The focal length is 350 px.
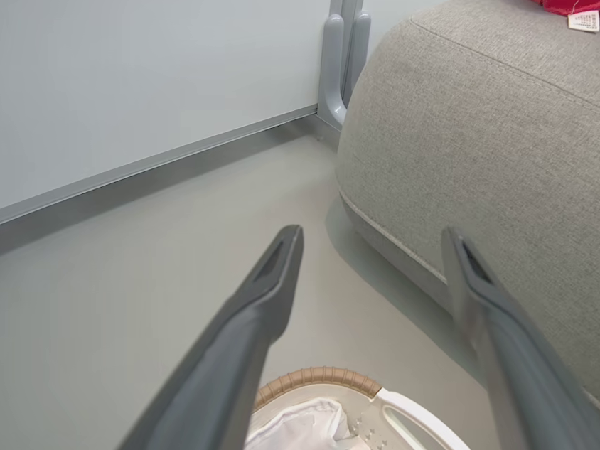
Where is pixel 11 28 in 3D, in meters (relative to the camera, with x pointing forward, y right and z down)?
(0.346, -0.266, -0.182)

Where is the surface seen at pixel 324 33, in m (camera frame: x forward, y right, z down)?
(0.576, 0.042, -0.325)

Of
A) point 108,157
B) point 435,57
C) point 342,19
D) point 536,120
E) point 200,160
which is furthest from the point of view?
point 200,160

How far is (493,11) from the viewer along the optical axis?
11.24 inches

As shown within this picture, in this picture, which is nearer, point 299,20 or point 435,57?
point 435,57

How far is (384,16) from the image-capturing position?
636 millimetres

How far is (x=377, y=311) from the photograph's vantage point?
0.46 m

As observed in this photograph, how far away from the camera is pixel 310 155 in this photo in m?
0.68

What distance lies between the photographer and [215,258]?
0.50 meters

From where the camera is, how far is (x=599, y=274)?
0.735ft

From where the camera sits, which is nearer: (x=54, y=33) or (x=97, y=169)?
(x=54, y=33)

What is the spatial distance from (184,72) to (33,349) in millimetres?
365

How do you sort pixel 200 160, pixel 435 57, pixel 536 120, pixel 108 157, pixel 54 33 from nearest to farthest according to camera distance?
pixel 536 120 → pixel 435 57 → pixel 54 33 → pixel 108 157 → pixel 200 160

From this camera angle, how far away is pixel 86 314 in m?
0.44

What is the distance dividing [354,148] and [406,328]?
244 mm

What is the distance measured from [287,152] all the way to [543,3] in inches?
18.84

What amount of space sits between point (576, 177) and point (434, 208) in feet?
0.41

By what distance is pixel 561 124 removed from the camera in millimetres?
223

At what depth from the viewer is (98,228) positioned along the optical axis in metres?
0.53

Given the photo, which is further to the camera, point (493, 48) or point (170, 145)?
point (170, 145)

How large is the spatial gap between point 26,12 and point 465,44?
1.323 feet

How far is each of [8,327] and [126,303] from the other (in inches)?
4.67

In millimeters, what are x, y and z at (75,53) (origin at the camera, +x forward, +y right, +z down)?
(391, -234, -180)
